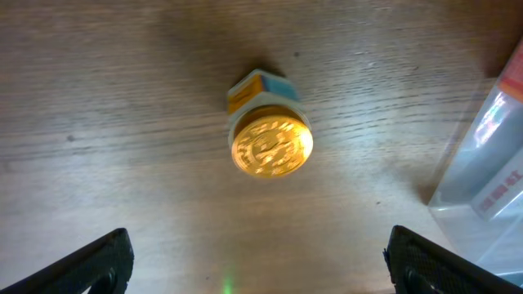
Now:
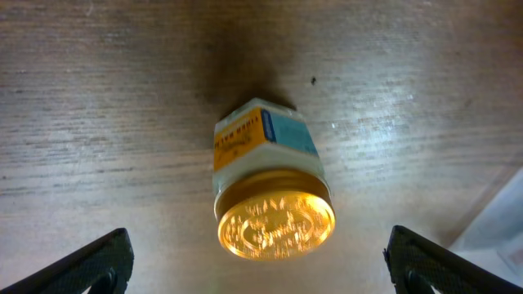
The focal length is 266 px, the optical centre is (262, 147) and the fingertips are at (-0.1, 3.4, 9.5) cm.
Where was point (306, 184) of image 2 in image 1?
[291, 114]
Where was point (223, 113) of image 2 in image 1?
[233, 82]
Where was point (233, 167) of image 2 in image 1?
[241, 109]
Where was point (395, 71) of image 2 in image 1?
[356, 45]
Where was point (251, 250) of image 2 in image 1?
[256, 165]
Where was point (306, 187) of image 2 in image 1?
[290, 115]
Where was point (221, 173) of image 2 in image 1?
[234, 115]
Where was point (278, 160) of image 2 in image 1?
[272, 101]
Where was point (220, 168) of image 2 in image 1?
[232, 112]
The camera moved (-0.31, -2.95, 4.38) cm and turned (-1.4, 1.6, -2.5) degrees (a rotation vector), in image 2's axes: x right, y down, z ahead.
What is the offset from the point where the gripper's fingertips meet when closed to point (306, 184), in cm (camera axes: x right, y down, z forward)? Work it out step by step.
In image 1: (291, 114)
Lens distortion: small
Corrected for the turn = (291, 114) rotated by (1.4, -1.6, 2.5) degrees = (285, 109)
Shift in y = 109 - 184 = -75 px
Pixels from centre = 109 - 147 = -38 px
Depth = (focal length · move down - pixels from centre · move ahead) / shift = (266 · (-2.95) - (-38) · 4.38) / (-75) = (-784.7 - (-166.44)) / (-75) = -618.26 / (-75) = 8.2 cm
Right of the camera = (x - centre x) · depth / focal length = (306 - 262) · 8.2 / 266 = 1.4 cm
Down from the camera = (y - centre y) · depth / focal length = (184 - 147) · 8.2 / 266 = 1.1 cm
Offset = (right, down, depth) - fingertips = (1.4, 1.1, 8.2) - (-0.1, 3.4, 9.5) = (1.5, -2.3, -1.3) cm
Is that point where the fingertips would close? no
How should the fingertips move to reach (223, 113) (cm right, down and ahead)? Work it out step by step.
In image 1: (233, 82)
Lens distortion: small
Corrected for the turn = (233, 82) rotated by (1.4, -1.6, 2.5) degrees = (228, 73)
Shift in y = 73 - 113 = -40 px
Pixels from centre = 73 - 147 = -74 px
Depth = (focal length · move down - pixels from centre · move ahead) / shift = (266 · (-2.95) - (-74) · 4.38) / (-40) = (-784.7 - (-324.12)) / (-40) = -460.58 / (-40) = 11.5 cm
Right of the camera = (x - centre x) · depth / focal length = (223 - 262) · 11.5 / 266 = -1.7 cm
Down from the camera = (y - centre y) · depth / focal length = (113 - 147) · 11.5 / 266 = -1.5 cm
Offset = (right, down, depth) - fingertips = (-1.7, -1.5, 11.5) - (-0.1, 3.4, 9.5) = (-1.6, -4.9, 2.0) cm
Is that point where the fingertips would close? no
